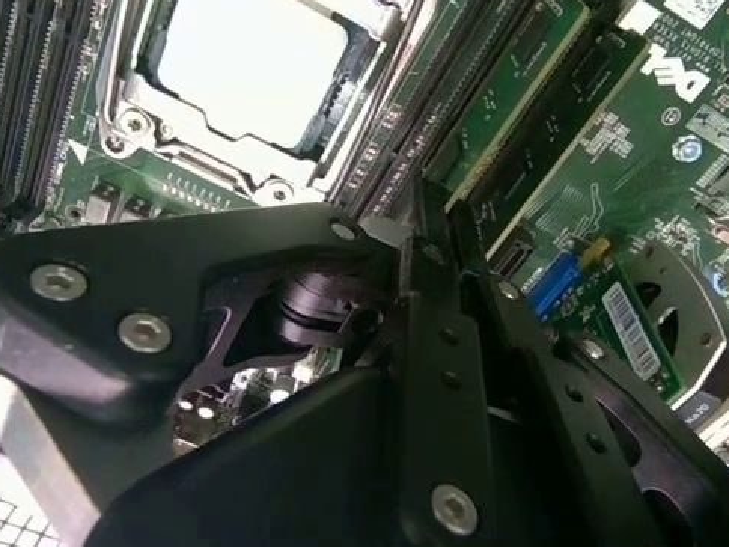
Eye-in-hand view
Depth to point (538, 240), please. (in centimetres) Estimated at 19 cm.
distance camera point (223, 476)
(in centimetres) Close to 6 cm.
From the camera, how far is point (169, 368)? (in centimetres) 7 cm from the camera.
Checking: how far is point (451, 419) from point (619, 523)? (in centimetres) Just about 2 cm.
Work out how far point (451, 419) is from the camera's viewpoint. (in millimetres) Around 76 mm.
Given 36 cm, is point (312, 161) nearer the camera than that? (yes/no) Yes.
